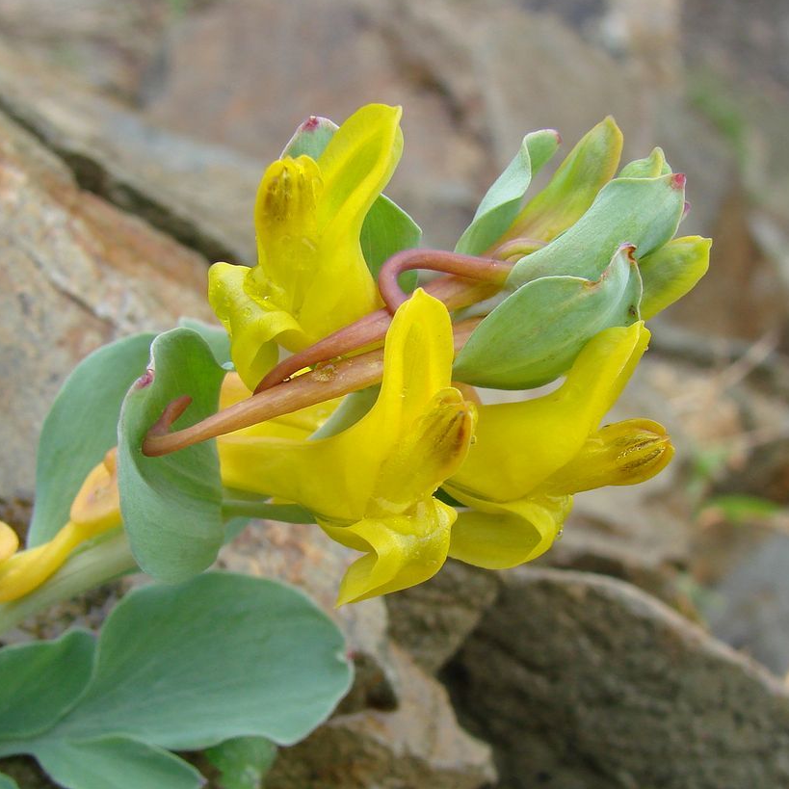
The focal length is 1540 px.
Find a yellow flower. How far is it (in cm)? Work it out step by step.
Position in the image: (376, 460)
Endpoints: (338, 603), (449, 317)
Size in pixels = sqrt((449 - 338)^2 + (603 - 317)^2) = 307 px
True size ≈ 2.1 cm
Distance from the camera = focal length * true size / size in pixels = 1540 * 2.1 / 307 = 10.5 cm
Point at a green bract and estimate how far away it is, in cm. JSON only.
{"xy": [153, 691], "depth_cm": 13.1}
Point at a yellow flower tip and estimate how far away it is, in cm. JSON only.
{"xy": [618, 457], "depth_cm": 10.8}
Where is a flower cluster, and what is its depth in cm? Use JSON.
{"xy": [419, 358], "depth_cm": 10.2}
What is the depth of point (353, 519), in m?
0.107
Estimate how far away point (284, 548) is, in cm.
15.3
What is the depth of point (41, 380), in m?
0.151
